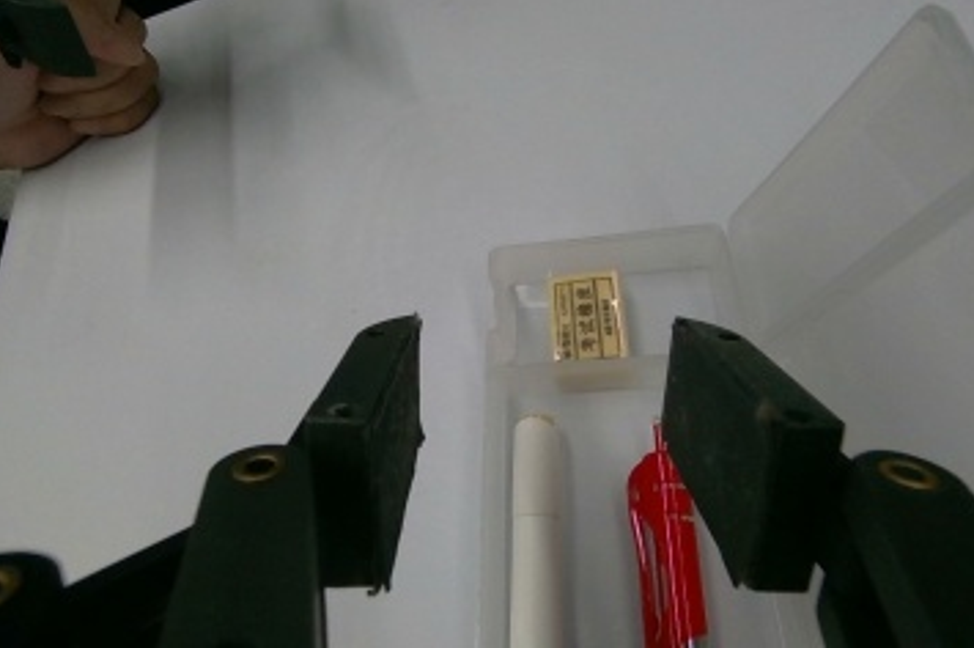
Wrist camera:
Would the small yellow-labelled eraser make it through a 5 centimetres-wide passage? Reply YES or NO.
YES
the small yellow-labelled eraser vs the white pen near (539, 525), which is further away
small yellow-labelled eraser
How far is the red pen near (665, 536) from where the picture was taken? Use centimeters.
14.6
